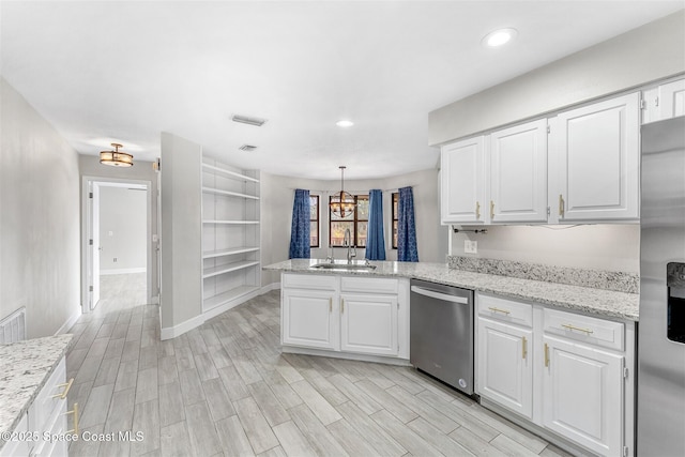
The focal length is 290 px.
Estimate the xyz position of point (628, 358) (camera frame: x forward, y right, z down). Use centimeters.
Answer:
(151, 148, 67)

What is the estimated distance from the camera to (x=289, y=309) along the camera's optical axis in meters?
3.12

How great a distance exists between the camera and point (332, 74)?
216cm

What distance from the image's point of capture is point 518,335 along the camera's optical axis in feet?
6.49

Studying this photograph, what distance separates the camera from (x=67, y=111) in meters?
2.83

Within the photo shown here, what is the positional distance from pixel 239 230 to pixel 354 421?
431cm

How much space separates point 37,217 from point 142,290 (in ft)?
13.0

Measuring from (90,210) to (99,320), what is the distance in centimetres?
173

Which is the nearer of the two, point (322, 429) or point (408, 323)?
point (322, 429)

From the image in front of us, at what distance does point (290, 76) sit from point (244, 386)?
256 centimetres

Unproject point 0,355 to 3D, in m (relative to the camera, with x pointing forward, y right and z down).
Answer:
(1.29, -1.50, 0.56)

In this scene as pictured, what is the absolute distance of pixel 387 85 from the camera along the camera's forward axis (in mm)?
2328

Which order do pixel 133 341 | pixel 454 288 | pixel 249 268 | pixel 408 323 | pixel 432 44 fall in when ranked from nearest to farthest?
pixel 432 44 → pixel 454 288 → pixel 408 323 → pixel 133 341 → pixel 249 268

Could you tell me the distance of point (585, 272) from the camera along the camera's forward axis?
2.12m

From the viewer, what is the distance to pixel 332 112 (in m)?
2.89

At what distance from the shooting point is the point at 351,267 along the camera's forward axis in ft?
10.5

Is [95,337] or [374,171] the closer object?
[95,337]

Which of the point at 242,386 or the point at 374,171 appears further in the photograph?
the point at 374,171

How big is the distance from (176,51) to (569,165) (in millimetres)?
2688

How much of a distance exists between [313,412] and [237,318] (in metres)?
2.58

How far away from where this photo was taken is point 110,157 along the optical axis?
138 inches

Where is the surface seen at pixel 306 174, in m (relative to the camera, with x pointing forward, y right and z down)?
(6.26, -0.77, -1.15)

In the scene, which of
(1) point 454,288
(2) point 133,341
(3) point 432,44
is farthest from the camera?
(2) point 133,341
